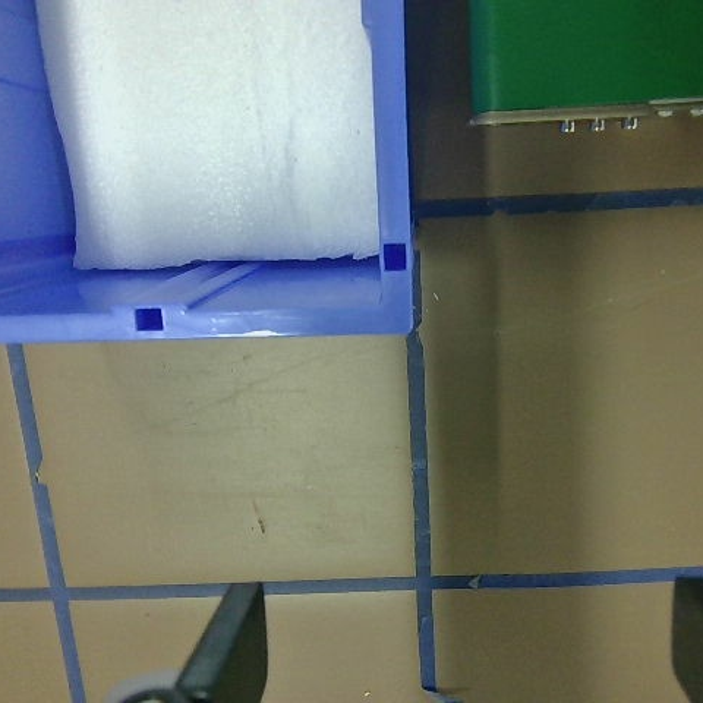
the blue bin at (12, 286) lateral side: Left.
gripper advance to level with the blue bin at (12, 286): 162 millimeters.
